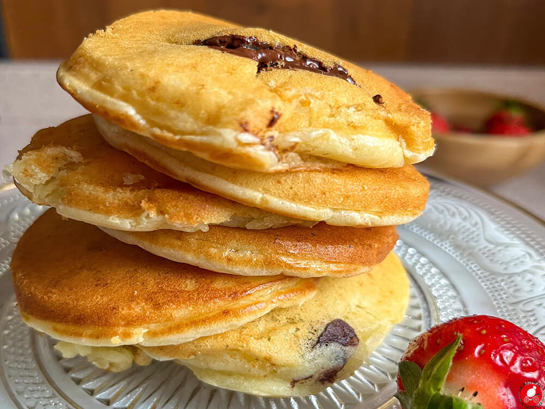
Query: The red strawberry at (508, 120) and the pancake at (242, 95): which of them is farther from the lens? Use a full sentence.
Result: For the red strawberry at (508, 120) versus the pancake at (242, 95), the deeper object is the red strawberry.
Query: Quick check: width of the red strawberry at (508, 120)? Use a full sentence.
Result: The red strawberry at (508, 120) is approximately 2.4 centimeters in width.
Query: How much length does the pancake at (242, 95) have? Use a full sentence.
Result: The overall length of the pancake at (242, 95) works out to 10.4 centimeters.
